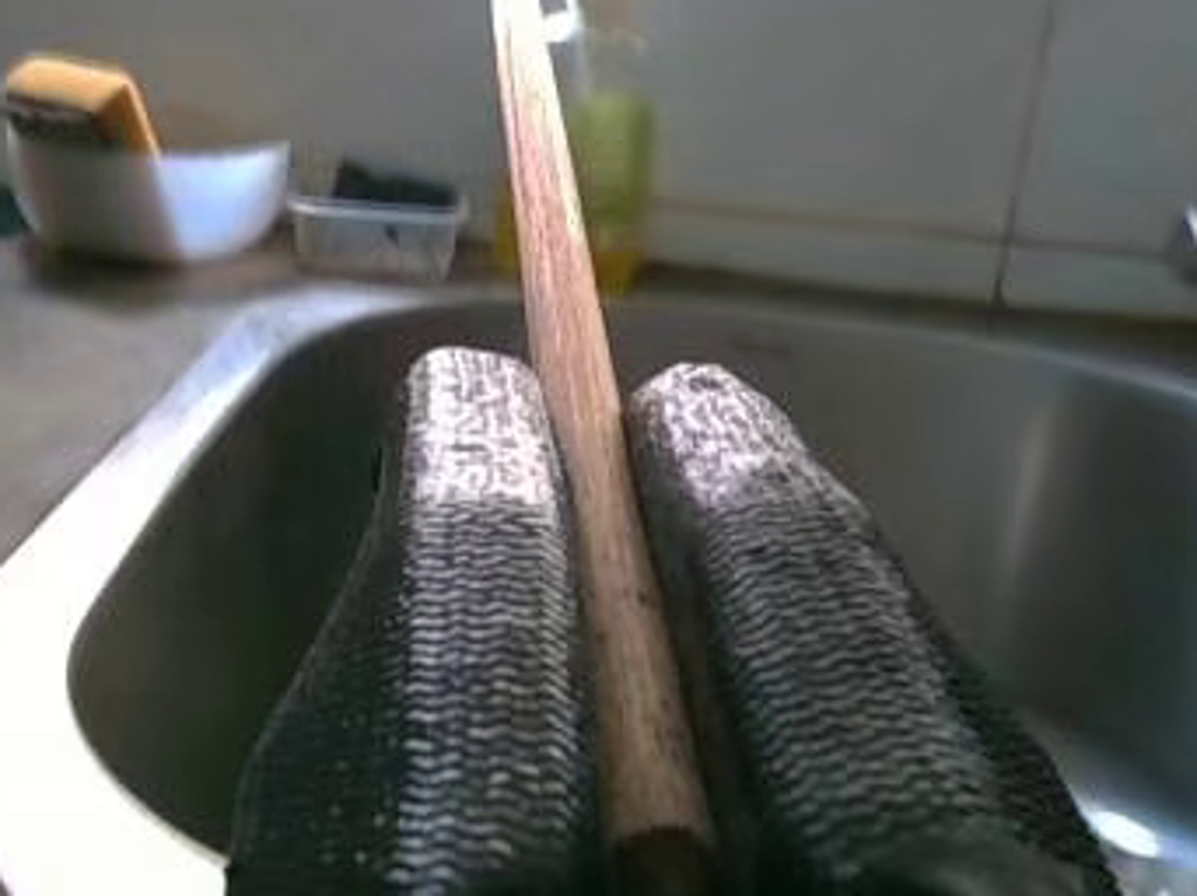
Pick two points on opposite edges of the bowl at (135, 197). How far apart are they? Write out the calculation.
Actual span ≈ 12.1 cm
Endpoints: (15, 192), (281, 205)
Span in the image = √((281 - 15)² + (205 - 192)²) = 266 px
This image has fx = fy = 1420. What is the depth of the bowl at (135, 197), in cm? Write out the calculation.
Distance from the camera = focal length × actual span / span in the image = 1420 × 12.1 / 266 = 64.6 cm
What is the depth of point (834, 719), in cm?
6.3
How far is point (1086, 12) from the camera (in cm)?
67.9
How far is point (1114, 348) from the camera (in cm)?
66.3
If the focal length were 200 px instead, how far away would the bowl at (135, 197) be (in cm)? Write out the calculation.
Distance from the camera = focal length × actual span / span in the image = 200 × 12.1 / 266 = 9.1 cm
